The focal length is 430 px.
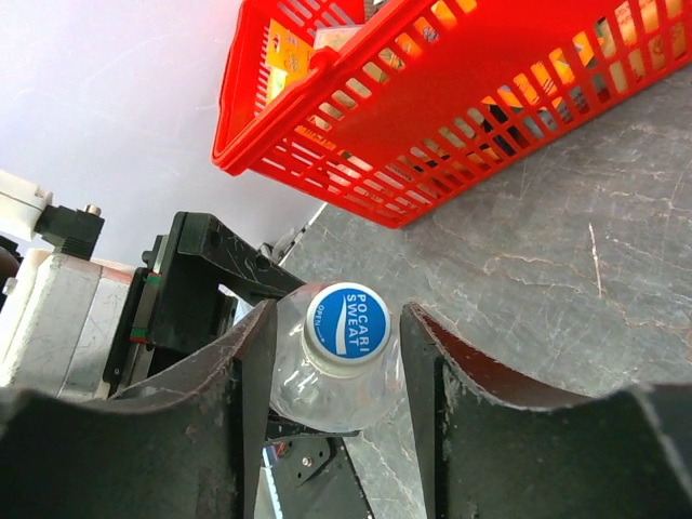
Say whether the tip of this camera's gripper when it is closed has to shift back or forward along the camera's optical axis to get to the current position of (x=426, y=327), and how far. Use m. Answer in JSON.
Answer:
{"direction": "back", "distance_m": 0.034}

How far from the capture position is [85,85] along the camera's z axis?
54.4cm

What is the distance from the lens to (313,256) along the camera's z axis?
645 millimetres

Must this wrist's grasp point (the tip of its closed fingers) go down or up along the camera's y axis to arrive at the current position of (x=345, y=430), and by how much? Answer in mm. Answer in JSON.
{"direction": "down", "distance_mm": 58}

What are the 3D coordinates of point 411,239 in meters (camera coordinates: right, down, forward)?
(0.081, -0.026, 0.512)

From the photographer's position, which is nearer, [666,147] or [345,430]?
[345,430]

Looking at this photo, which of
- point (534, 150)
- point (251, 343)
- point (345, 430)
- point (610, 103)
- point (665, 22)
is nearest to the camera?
point (251, 343)

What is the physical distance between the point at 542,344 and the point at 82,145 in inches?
24.41

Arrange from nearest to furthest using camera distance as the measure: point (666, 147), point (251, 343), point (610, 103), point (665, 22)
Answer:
point (251, 343), point (665, 22), point (666, 147), point (610, 103)

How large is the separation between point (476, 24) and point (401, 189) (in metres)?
0.18

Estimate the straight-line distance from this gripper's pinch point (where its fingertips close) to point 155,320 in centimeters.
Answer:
8.4

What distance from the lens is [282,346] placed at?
191 millimetres

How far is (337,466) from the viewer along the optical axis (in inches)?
18.03

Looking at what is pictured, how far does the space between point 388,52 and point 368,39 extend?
0.03 metres

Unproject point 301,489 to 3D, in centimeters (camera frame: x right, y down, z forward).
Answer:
(-4.9, 26.1, 48.1)

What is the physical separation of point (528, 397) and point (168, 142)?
0.65 metres

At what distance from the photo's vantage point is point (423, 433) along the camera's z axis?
0.10 m

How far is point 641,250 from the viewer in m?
0.33

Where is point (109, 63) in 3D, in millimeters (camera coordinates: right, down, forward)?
(-301, -254, 539)

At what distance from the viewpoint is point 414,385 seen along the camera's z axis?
116 millimetres

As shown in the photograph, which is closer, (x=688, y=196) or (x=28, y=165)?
(x=688, y=196)

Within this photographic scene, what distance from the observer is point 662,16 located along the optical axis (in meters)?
0.31

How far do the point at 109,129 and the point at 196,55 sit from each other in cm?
15.8

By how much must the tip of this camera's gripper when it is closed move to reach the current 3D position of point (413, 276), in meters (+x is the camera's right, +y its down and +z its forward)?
(0.082, 0.000, 0.338)

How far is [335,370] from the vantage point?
0.481 feet

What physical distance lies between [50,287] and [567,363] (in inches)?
13.75

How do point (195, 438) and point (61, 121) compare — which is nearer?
point (195, 438)
